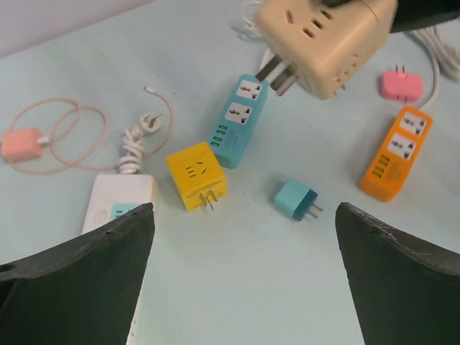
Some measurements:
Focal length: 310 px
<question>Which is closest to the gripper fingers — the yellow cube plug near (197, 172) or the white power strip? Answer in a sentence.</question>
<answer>For the yellow cube plug near (197, 172) versus the white power strip, the item nearer the tool tip is the yellow cube plug.</answer>
